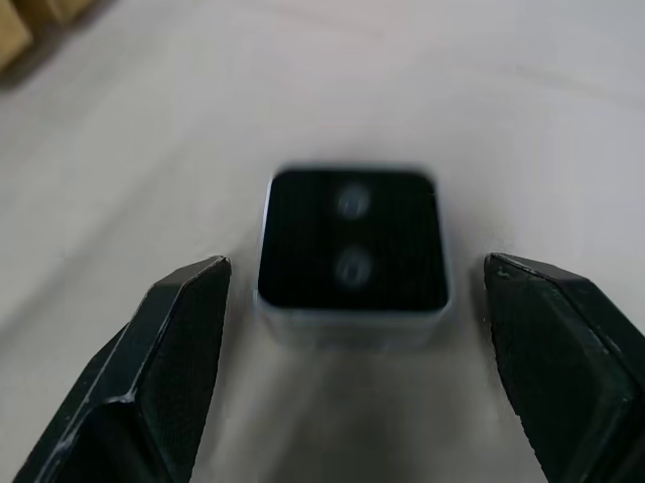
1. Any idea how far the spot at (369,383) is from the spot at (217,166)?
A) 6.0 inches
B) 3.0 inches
B)
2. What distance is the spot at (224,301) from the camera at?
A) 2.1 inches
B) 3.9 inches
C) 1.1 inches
B)
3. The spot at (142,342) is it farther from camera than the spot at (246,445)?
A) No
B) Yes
A)
